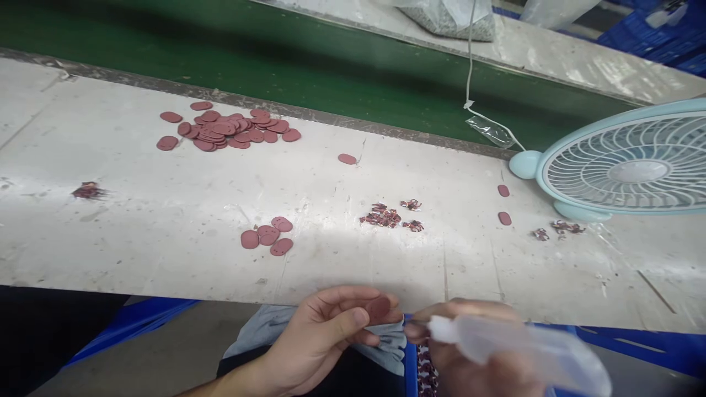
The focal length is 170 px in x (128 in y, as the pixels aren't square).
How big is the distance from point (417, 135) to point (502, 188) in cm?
23.2

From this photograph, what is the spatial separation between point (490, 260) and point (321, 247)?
30.1 cm

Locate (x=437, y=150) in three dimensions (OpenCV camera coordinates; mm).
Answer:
(189, -148, 366)

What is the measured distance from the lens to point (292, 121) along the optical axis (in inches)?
12.80

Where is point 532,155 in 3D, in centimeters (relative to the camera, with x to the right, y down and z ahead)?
(36.4, -12.4, 34.0)

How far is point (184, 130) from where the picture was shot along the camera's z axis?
0.280 meters

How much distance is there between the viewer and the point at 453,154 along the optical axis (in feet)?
1.215

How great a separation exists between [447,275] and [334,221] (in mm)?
221

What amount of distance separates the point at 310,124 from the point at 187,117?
204mm

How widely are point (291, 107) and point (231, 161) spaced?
184mm

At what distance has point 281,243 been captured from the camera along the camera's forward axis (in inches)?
10.11

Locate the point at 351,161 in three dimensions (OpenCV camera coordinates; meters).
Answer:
(0.006, -0.102, 0.320)

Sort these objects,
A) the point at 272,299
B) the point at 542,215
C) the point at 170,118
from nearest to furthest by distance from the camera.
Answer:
the point at 272,299 → the point at 170,118 → the point at 542,215

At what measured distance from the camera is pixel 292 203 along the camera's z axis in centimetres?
28.0

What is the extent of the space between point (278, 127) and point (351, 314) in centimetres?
37.6

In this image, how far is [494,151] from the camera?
39.1 cm

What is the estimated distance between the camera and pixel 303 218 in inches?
10.86

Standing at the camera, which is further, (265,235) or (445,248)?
(445,248)

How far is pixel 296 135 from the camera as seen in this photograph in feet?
1.042

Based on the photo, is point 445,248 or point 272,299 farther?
point 445,248

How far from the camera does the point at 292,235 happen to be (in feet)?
0.872

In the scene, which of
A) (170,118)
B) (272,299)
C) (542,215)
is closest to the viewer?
(272,299)

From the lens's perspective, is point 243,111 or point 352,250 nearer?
point 352,250
